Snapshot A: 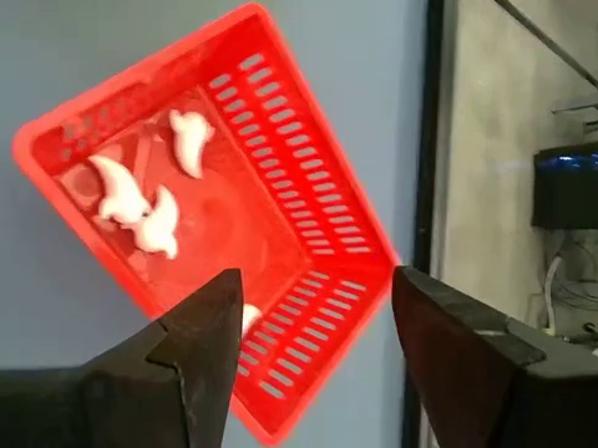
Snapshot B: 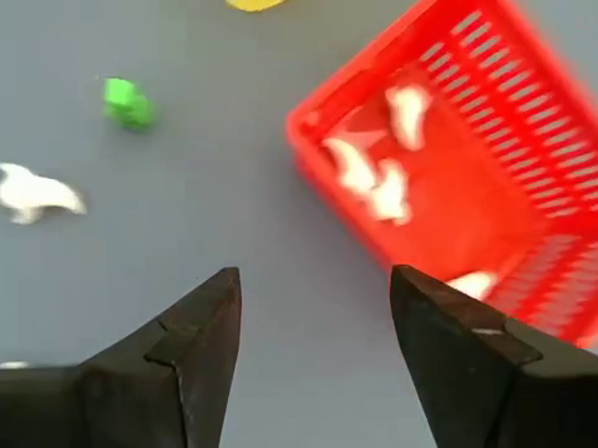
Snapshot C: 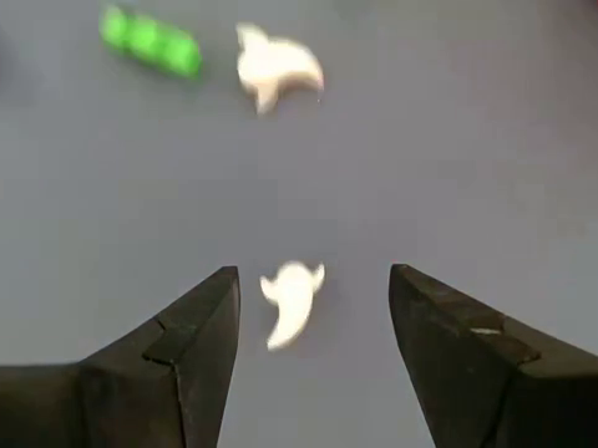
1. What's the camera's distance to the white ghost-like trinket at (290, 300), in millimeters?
157 millimetres.
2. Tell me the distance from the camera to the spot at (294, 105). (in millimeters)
159 millimetres.
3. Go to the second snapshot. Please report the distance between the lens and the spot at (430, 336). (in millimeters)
86 millimetres.
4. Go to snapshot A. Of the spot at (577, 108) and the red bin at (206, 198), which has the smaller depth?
The red bin at (206, 198).
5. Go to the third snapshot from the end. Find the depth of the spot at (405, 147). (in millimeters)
319 millimetres.
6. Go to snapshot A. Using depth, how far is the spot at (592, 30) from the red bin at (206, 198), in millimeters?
3501 millimetres.
